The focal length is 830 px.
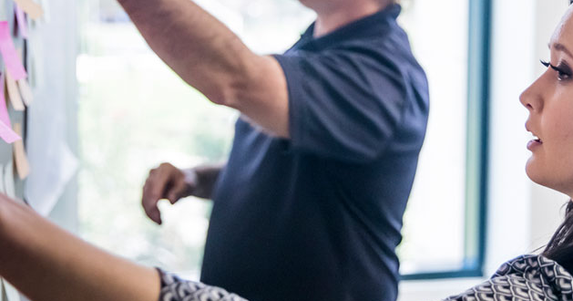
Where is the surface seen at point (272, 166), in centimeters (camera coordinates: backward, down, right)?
(-141, 3, -2)

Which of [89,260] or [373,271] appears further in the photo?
[373,271]

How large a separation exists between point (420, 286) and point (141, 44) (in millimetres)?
1099

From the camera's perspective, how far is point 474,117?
2.63 m

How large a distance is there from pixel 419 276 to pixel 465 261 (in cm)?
18

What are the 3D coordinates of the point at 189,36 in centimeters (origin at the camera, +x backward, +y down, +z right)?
(-106, -15, -12)

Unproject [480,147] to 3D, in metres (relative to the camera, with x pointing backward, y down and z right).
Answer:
(-2.62, -0.01, 0.62)

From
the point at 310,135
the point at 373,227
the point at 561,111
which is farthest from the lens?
the point at 373,227

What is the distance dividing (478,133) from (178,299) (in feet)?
6.81

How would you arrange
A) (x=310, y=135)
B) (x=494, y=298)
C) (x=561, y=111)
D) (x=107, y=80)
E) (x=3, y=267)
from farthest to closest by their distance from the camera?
1. (x=107, y=80)
2. (x=310, y=135)
3. (x=561, y=111)
4. (x=494, y=298)
5. (x=3, y=267)

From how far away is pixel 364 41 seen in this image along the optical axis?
140 cm

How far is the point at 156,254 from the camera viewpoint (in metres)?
2.49

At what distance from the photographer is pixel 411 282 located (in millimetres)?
2572

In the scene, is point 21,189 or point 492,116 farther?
point 492,116

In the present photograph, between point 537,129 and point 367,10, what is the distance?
587 millimetres

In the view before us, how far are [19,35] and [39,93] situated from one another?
27cm

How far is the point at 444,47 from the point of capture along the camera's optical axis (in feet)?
8.59

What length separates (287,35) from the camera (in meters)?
2.52

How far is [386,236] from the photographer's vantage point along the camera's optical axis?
1.45 meters

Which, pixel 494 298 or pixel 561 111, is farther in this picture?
pixel 561 111

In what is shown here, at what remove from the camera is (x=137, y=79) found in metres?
2.43

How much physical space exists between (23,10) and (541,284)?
869 mm

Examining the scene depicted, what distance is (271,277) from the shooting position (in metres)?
1.39
